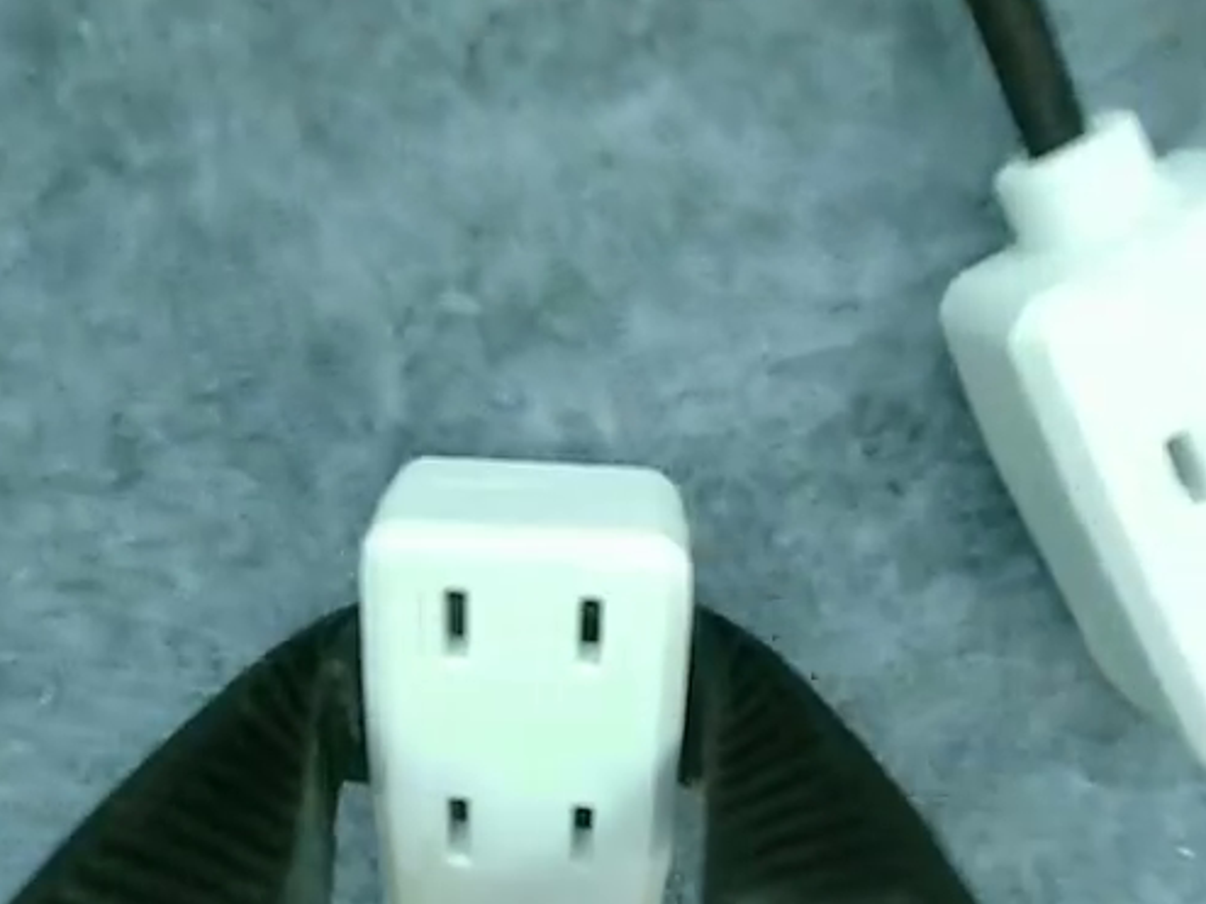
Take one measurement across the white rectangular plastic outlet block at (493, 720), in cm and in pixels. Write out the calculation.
Real span ≈ 3.1 cm
Edge pixels: (366, 714), (680, 729)
Apparent span = √((680 - 366)² + (729 - 714)²) = 314 px
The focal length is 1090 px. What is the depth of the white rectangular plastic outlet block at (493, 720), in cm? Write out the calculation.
Distance = focal length · real span / apparent span = 1090 · 3.1 / 314 = 10.8 cm
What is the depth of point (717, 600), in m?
0.13
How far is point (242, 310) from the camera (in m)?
0.12
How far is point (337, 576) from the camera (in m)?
0.13
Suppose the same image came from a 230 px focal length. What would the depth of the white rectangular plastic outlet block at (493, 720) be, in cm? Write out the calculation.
Distance = focal length · real span / apparent span = 230 · 3.1 / 314 = 2.3 cm
